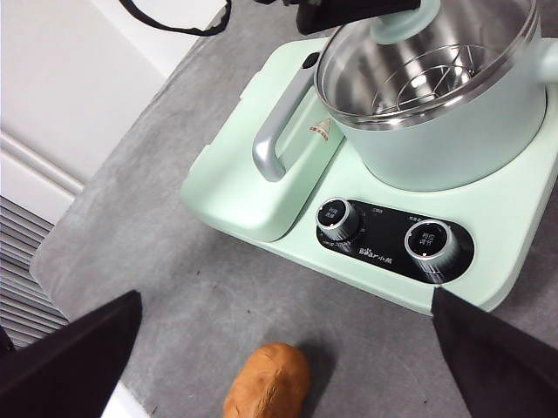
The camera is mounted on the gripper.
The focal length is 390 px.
Operator: Sharing only one half of the picture, left or right, which half would mostly show the lid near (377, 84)?
Robot: right
Operator: In Hebrew reading order, which of the potato or the lid would be read last?
Robot: the potato
Operator: Measuring in pixels up from the bottom edge of the photo, is the side handle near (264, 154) at a lesser height than the lid?
Robot: yes
